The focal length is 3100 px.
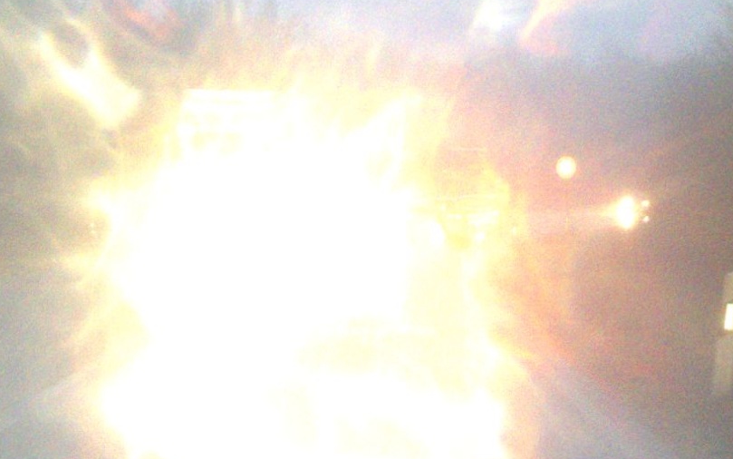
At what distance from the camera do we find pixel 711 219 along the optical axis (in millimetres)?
19862

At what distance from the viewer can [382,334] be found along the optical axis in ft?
95.3

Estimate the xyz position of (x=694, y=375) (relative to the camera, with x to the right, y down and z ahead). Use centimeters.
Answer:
(210, 93, 1986)

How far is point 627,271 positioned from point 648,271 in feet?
0.46

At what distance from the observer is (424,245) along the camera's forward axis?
2920 centimetres

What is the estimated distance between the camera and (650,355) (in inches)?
778

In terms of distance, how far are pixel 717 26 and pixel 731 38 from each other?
0.46 ft

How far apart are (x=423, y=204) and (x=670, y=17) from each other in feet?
31.9

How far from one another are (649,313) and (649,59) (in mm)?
1608

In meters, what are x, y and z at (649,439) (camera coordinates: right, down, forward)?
(1.80, 1.33, 19.78)

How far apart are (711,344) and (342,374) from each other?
9.62 meters

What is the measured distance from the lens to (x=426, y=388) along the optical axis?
29122mm

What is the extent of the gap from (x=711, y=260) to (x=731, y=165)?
651 millimetres

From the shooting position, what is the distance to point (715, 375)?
1985 centimetres

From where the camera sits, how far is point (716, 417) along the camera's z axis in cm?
1981

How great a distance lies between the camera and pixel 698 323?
21.3 metres

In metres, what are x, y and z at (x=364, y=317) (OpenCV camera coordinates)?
(-0.02, 0.82, 29.14)

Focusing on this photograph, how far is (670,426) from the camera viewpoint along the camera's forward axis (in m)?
20.0
